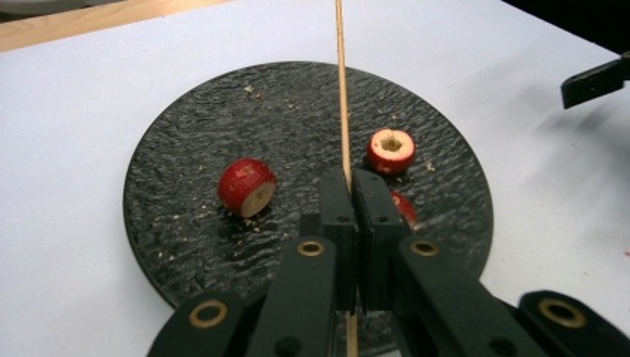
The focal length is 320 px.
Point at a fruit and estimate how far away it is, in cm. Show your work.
Position in the image: (248, 182)
Edge pixels: (226, 207), (267, 166)
Size in pixels = sqrt((267 - 226)^2 + (207 - 166)^2) = 58 px
Physical size ≈ 2.9 cm
Depth = focal length * physical size / size in pixels = 320 * 2.9 / 58 = 16.0 cm
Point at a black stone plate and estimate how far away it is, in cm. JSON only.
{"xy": [260, 113], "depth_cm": 22.8}
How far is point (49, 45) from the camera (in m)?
0.273
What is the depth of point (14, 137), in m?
0.210
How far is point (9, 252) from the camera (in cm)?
16.5
